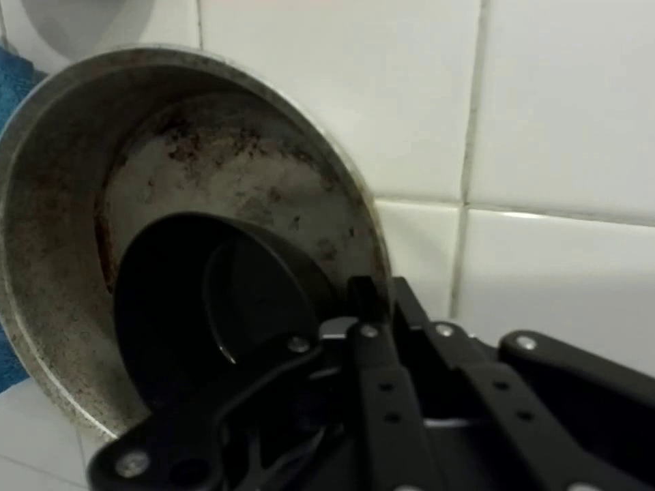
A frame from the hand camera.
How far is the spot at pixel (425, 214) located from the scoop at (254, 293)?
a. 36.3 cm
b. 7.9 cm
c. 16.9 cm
b.
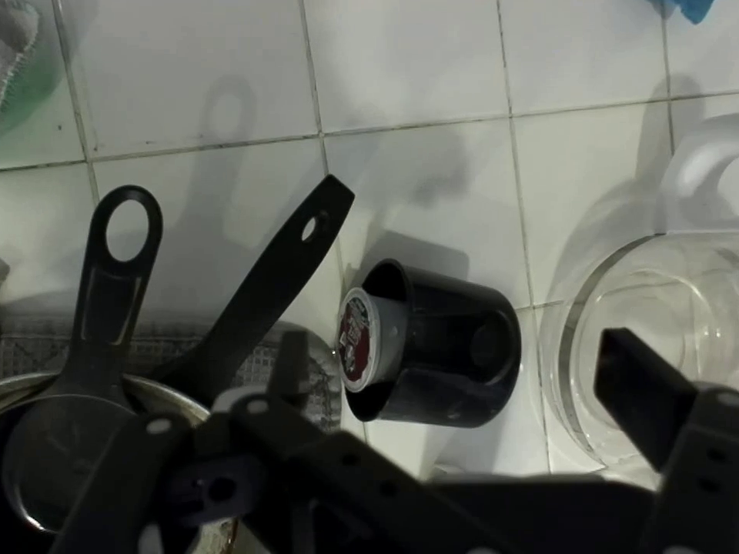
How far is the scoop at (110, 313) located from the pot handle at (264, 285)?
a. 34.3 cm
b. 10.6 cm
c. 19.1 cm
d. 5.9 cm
d.
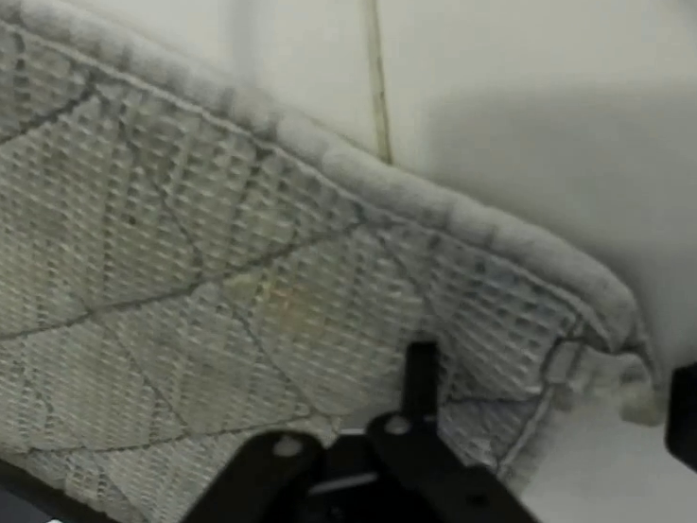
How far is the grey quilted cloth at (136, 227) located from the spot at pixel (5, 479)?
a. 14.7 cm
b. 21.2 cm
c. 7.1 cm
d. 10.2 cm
a.
